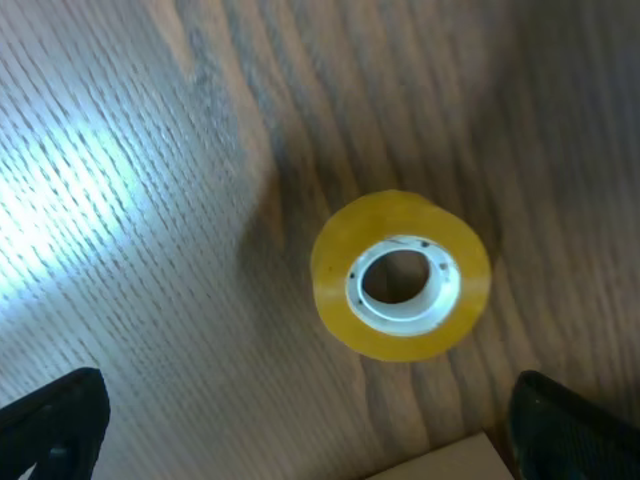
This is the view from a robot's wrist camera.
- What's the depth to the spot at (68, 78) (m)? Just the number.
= 0.126
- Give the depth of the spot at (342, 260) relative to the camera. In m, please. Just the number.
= 0.135
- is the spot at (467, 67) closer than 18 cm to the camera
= Yes
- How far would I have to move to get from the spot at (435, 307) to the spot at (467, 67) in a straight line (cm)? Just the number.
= 7.7
